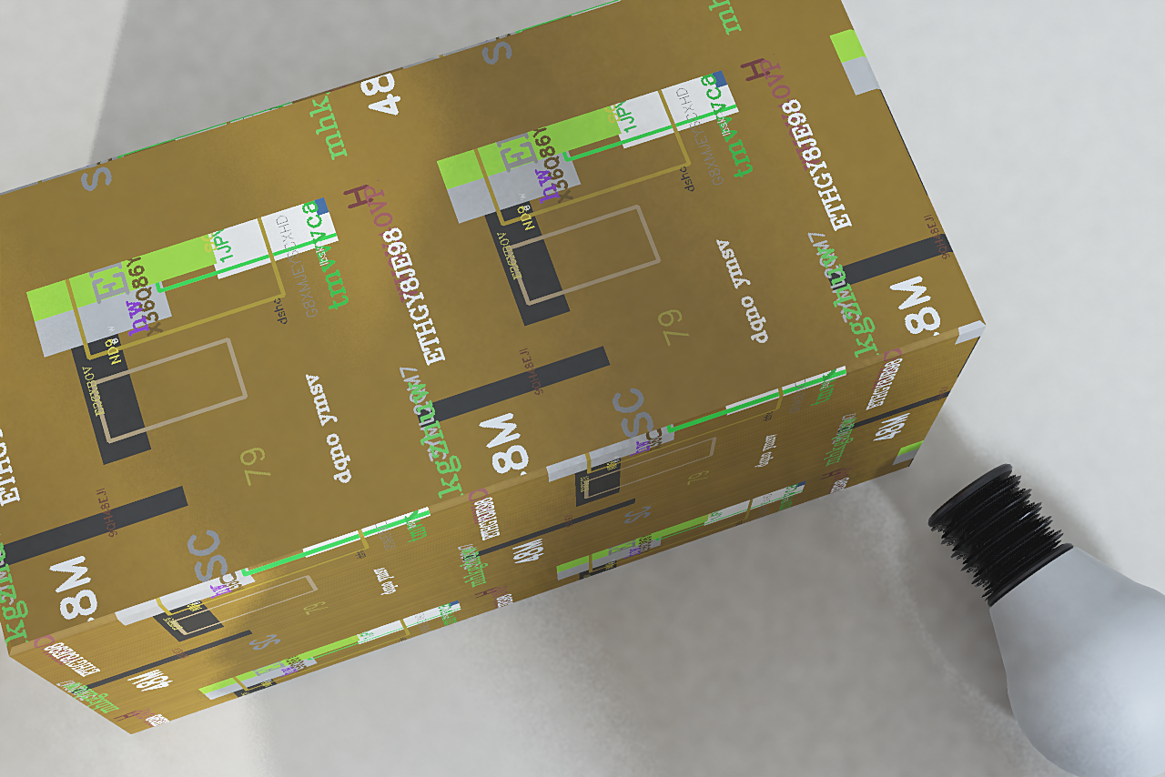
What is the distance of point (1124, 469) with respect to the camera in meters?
0.326

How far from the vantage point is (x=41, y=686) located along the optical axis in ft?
1.035

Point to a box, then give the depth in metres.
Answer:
[455, 343], 0.260 metres

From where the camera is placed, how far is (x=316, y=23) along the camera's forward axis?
354 mm

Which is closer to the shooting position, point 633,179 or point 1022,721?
point 633,179

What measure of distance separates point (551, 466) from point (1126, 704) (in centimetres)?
9.6

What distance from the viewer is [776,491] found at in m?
0.309

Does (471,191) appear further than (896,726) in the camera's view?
No

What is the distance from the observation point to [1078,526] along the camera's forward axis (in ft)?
1.059

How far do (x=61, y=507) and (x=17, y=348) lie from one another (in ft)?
0.077

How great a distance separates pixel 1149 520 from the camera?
323mm

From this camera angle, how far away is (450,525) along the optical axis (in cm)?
26.1

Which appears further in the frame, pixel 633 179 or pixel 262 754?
pixel 262 754

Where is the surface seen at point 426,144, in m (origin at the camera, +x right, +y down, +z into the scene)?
(-0.022, -0.034, 0.269)

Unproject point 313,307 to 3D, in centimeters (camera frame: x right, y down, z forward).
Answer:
(-3.7, -1.1, 26.2)

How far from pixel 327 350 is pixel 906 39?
0.145 metres

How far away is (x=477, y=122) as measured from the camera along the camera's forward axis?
270mm

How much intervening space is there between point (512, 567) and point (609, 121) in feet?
0.234
